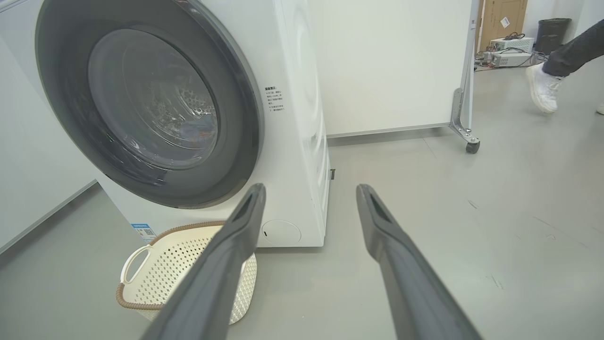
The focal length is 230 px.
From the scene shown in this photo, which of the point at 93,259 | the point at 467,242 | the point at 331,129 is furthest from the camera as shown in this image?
the point at 331,129

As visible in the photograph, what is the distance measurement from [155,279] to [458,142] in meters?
1.31

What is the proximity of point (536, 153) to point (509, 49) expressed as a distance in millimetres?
1874

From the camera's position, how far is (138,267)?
1.906ft

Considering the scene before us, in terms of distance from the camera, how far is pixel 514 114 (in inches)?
47.46

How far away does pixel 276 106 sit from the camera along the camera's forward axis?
44.5 centimetres

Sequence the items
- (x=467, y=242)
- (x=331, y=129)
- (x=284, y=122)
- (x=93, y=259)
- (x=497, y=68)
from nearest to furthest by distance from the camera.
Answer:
(x=284, y=122), (x=467, y=242), (x=93, y=259), (x=331, y=129), (x=497, y=68)

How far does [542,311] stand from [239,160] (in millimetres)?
712

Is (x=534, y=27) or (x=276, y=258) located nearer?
(x=276, y=258)

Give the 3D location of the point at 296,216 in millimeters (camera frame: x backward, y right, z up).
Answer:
(-609, -12, -80)

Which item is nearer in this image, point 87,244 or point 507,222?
point 507,222

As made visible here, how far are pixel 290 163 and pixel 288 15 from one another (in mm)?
279

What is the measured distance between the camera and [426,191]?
828 millimetres

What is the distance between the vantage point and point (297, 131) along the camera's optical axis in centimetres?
46.8

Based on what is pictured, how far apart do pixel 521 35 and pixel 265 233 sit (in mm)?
3160

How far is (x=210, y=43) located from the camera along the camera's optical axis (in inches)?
14.44

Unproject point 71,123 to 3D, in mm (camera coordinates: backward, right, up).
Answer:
(-493, -512, 138)

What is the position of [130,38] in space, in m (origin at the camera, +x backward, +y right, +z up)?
(-0.399, -0.305, 0.265)

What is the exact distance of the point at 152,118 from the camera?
1.735 ft

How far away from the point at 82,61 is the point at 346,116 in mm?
949

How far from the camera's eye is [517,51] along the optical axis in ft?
6.47

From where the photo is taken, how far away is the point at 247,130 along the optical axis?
0.44 meters

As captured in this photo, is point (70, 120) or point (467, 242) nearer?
point (70, 120)
